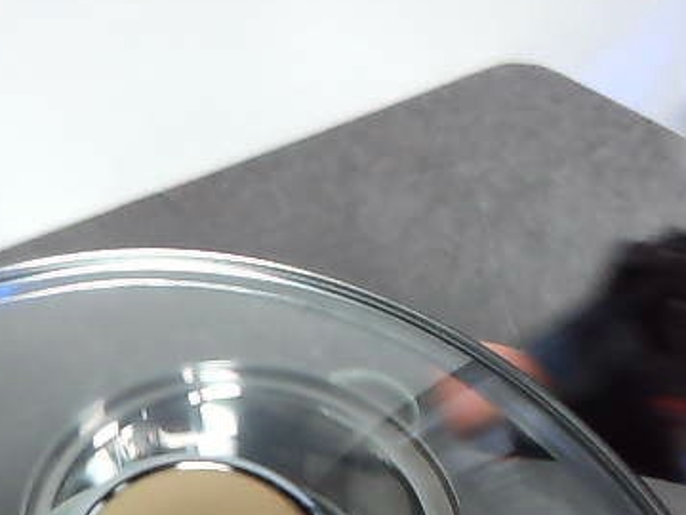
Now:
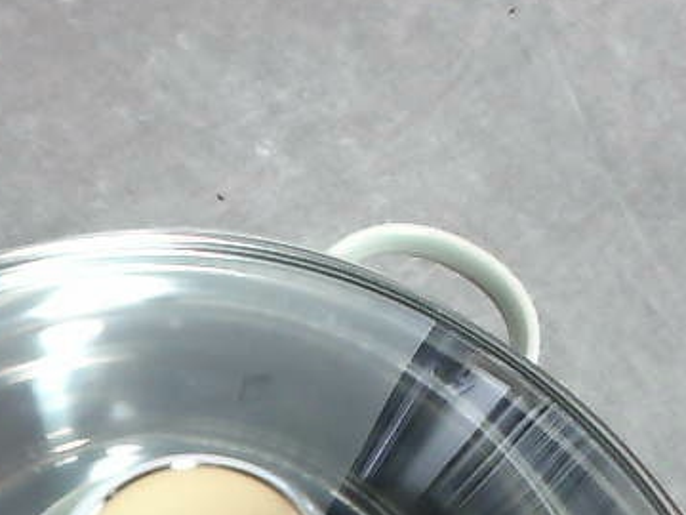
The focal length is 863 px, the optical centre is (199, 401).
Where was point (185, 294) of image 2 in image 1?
[256, 384]
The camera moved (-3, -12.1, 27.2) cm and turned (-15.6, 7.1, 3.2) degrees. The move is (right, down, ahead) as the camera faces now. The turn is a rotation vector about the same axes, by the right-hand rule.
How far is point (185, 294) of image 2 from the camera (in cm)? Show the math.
In image 1: (256, 384)
Lens distortion: small
With the camera's turn undone = (256, 384) rotated by (15.6, -7.1, -3.2) degrees = (141, 141)
Disparity in y = 141 − 294 = -153 px
Pixels from centre = 141 − 401 = -260 px
Depth = (focal length × move down − pixels from centre × move ahead) / disparity = (863 × (-12.1) − (-260) × 27.2) / (-153) = (-10442.3 − (-7072)) / (-153) = -3370.3 / (-153) = 22.0 cm
